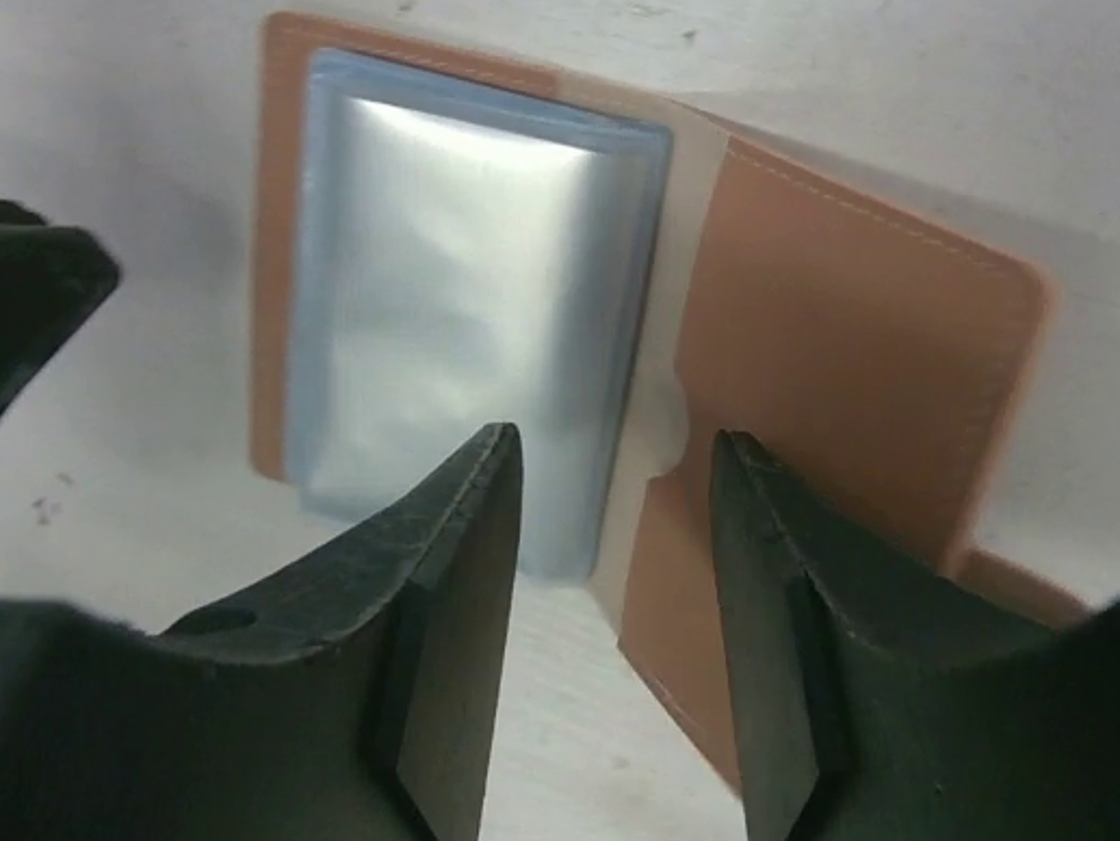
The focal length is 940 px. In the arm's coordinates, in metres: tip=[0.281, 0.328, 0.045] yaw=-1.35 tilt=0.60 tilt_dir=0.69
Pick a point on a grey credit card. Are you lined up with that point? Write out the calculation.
Grey credit card: pixel (482, 191)
Spot straight below the gripper: (662, 378)
Error right in the image ≈ -0.031 m
Error up in the image ≈ 0.035 m
Image right, in the arm's axes = (cos(yaw), sin(yaw)) = (cos(-1.35), sin(-1.35)) = (0.219, -0.976)
Image up, in the arm's axes = (-sin(yaw), cos(yaw)) = (0.976, 0.219)
Move = error right * image right + error up * image up = -0.031 * (0.219, -0.976) + 0.035 * (0.976, 0.219) = (0.027, 0.038) m
New position = tip + move = (0.281, 0.328) + (0.027, 0.038) = (0.308, 0.366) m
Distance to move = sqrt(0.027^2 + 0.038^2) = 0.047 m
Lined up (within 0.02 m)? 0.047 >= 0.02, so no
